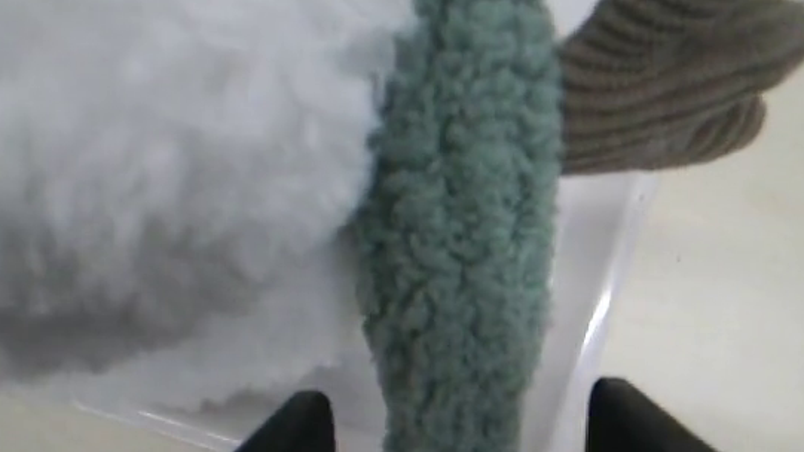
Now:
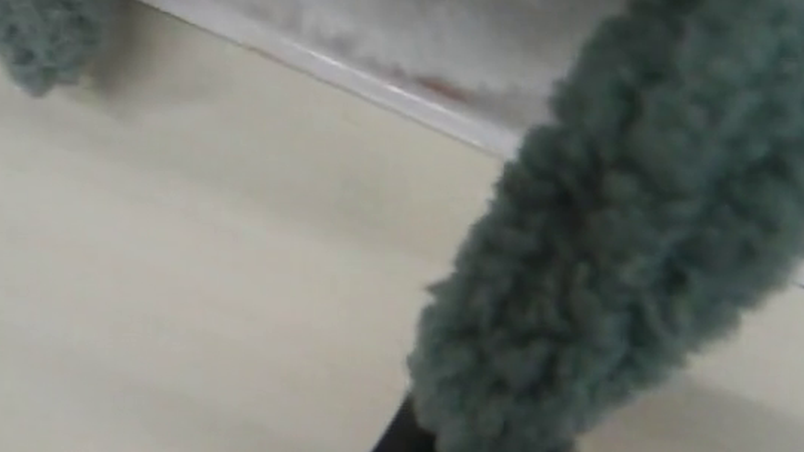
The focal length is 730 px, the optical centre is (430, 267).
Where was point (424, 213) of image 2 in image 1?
out of view
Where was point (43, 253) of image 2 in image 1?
out of view
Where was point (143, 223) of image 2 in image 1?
out of view
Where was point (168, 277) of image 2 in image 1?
out of view
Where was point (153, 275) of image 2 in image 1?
out of view
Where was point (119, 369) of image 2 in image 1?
out of view
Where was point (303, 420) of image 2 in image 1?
out of view
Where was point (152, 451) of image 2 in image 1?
out of view
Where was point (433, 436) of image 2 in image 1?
on the gripper
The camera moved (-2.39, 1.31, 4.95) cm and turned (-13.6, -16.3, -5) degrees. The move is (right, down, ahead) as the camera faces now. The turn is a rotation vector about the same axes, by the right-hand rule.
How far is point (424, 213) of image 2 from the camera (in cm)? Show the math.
Same point in image 1: out of view, so can't triangulate
Estimated depth ≈ 18.4 cm
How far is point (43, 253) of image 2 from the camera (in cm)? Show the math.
Same point in image 1: out of view, so can't triangulate
Estimated depth ≈ 20.7 cm
